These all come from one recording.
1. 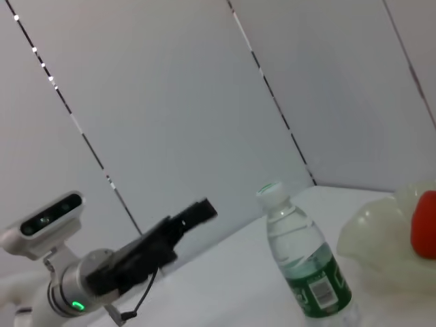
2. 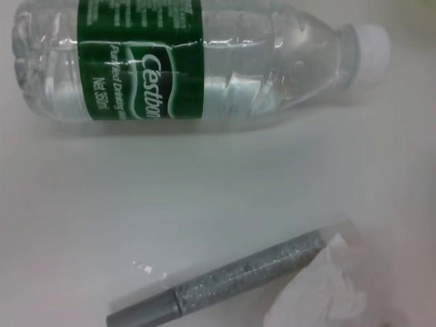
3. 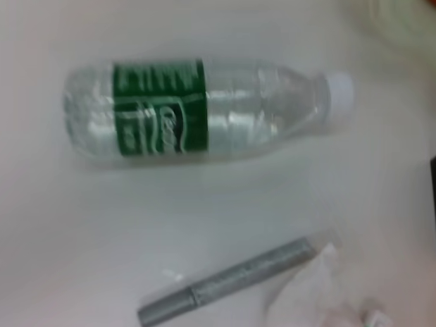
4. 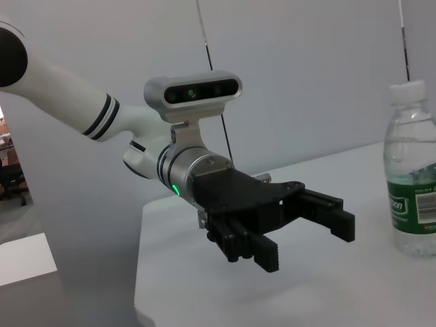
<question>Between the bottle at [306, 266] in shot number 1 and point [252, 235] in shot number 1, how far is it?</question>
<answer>40.9 centimetres</answer>
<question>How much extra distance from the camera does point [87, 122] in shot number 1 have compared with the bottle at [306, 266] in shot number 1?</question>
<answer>36.6 centimetres</answer>
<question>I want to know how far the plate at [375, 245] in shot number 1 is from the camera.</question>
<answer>54.1 centimetres</answer>
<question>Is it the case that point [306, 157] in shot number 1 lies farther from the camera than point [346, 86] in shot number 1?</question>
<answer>yes</answer>
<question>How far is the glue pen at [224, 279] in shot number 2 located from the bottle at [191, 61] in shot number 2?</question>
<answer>10.6 centimetres</answer>
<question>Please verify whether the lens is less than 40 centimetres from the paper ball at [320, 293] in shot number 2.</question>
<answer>yes</answer>
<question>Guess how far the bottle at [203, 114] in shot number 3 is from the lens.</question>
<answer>24.6 centimetres</answer>
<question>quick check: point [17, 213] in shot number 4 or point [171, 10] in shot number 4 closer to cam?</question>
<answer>point [171, 10] in shot number 4</answer>
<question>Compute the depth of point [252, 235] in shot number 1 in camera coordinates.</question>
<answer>83.9 centimetres</answer>
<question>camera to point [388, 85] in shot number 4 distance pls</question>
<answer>87.7 centimetres</answer>
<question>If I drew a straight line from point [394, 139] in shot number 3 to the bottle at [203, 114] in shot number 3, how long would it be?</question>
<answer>14.7 centimetres</answer>
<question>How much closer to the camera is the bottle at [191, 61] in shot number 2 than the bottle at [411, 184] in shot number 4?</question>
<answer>23.3 centimetres</answer>
